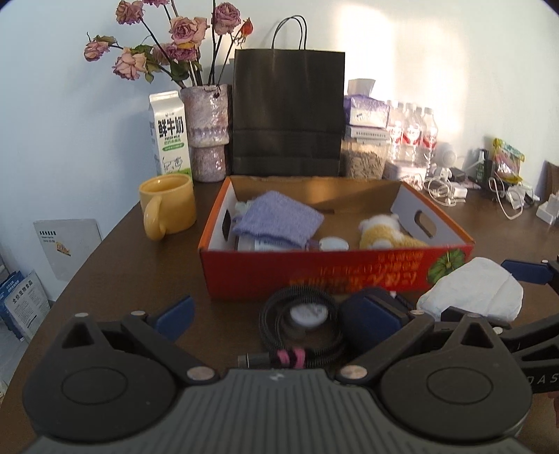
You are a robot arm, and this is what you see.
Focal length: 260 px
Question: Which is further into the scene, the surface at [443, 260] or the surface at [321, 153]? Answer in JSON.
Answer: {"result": "surface at [321, 153]"}

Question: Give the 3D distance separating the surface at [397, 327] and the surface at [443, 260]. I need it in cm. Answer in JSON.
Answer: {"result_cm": 22.5}

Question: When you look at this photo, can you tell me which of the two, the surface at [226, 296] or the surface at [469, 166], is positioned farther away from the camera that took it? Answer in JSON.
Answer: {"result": "surface at [469, 166]"}

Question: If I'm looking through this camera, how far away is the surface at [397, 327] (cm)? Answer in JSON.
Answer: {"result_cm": 9.4}

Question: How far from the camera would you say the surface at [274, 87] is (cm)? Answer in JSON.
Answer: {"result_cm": 52.0}

